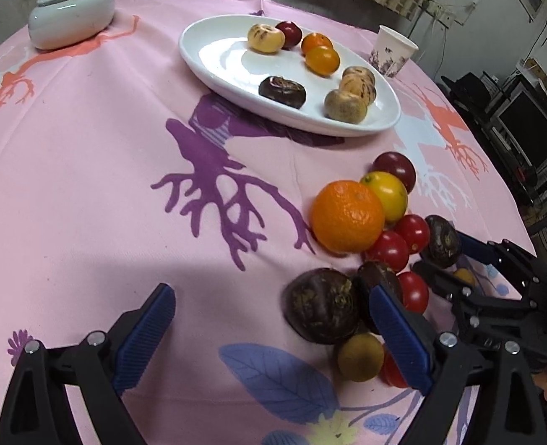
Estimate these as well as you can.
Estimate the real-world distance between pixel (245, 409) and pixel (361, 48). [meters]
About 0.557 m apart.
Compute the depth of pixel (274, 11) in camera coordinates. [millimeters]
That's 376 mm.
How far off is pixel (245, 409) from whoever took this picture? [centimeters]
Somewhere near 10.3 cm.
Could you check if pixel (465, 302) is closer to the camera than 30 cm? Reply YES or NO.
YES
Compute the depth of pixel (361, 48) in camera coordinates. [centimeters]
39.9 cm from the camera.
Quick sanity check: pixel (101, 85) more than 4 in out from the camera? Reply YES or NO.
YES
